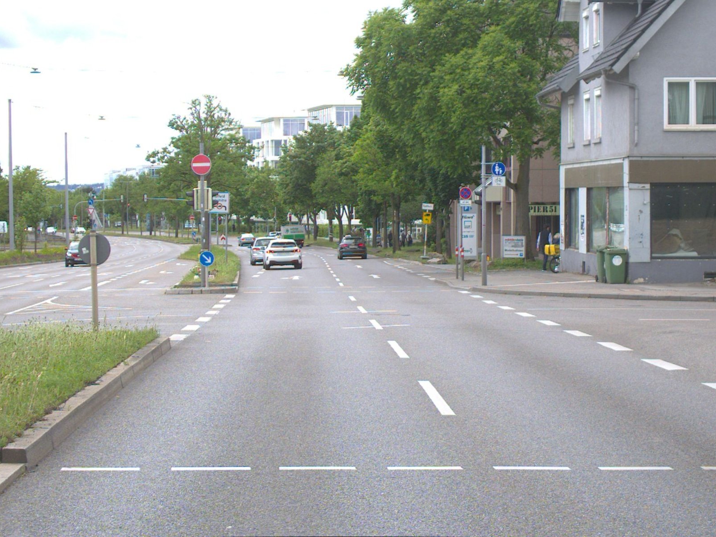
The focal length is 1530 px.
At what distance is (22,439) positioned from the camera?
1012 cm

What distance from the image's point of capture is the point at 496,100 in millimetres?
58334

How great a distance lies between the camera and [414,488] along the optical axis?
9.44m

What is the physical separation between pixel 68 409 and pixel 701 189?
3440 cm

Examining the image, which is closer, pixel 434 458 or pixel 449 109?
pixel 434 458

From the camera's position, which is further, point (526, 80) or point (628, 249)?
point (526, 80)

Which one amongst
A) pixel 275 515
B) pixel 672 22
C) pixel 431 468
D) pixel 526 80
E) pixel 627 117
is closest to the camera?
pixel 275 515

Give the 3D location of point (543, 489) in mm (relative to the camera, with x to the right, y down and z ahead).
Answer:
(1140, 1347, 9425)

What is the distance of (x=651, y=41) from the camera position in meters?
43.1

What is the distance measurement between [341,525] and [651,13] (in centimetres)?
4056

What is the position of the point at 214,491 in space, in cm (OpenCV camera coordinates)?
(-87, 134, 928)

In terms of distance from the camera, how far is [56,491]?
925 cm

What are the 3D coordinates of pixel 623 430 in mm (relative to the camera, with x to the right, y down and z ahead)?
(2141, 1298, 12408)

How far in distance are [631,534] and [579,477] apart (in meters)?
1.96

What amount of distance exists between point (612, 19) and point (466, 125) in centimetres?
1118

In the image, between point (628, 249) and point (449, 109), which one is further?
point (449, 109)

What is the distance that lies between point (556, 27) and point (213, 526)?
52.6 meters

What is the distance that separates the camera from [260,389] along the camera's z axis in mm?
15139

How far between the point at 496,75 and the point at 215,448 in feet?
156

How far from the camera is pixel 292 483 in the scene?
955 cm

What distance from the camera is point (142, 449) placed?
11.0 m

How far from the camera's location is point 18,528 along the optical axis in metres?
8.07

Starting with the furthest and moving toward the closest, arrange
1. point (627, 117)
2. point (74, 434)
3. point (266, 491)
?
point (627, 117) > point (74, 434) > point (266, 491)
